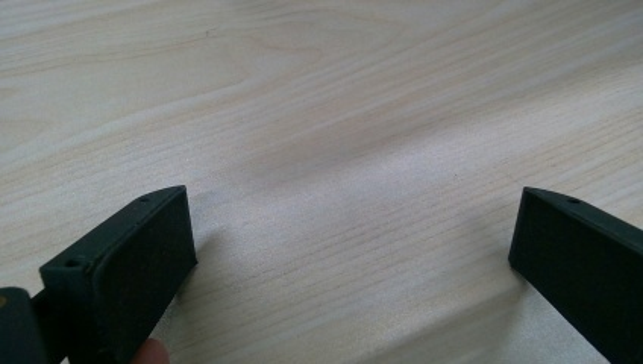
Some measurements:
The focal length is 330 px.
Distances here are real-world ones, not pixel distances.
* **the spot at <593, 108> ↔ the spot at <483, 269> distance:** 0.08m
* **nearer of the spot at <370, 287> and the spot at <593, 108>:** The spot at <370, 287>
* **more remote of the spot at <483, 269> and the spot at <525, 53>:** The spot at <525, 53>
